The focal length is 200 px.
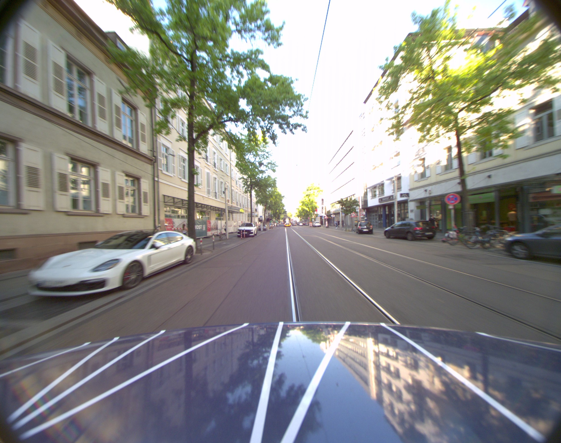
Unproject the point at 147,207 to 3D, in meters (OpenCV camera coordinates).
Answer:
(-8.96, -1.11, 13.13)

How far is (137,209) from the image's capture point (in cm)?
1260

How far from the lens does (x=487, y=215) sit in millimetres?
15048

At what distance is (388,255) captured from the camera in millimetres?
9146

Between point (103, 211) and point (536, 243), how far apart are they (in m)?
18.1

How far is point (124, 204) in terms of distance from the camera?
11312 millimetres

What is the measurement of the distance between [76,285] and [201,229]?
16.3 metres

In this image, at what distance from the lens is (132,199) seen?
40.5 ft

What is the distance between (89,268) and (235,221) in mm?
28582

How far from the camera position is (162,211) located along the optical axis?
14.8m

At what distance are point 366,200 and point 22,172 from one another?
119ft

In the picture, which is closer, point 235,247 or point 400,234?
point 235,247

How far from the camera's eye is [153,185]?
13.9m

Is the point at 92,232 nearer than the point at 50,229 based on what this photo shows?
No

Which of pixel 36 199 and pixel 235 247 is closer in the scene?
pixel 36 199

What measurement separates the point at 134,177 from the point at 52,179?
14.8 ft

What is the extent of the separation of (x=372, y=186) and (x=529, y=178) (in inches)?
744

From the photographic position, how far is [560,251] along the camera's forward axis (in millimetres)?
6118

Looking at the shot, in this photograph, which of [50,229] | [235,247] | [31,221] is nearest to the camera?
[31,221]

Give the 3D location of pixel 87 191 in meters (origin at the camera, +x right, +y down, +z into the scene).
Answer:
(-9.62, -1.61, 9.76)

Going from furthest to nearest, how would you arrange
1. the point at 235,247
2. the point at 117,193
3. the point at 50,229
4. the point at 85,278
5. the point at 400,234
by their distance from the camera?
the point at 400,234, the point at 235,247, the point at 117,193, the point at 50,229, the point at 85,278

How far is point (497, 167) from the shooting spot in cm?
1248

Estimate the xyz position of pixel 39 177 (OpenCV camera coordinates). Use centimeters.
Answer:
(-913, -174, 742)
